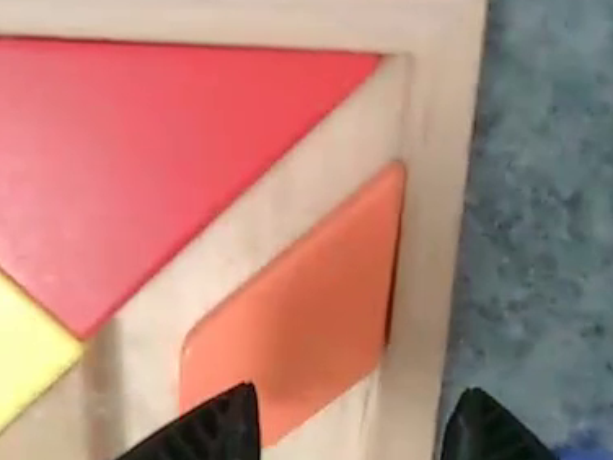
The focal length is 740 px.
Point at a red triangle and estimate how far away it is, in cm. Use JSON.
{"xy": [77, 160], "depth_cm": 12.4}
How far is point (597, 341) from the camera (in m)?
0.138
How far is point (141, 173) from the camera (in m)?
0.125
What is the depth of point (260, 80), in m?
0.119
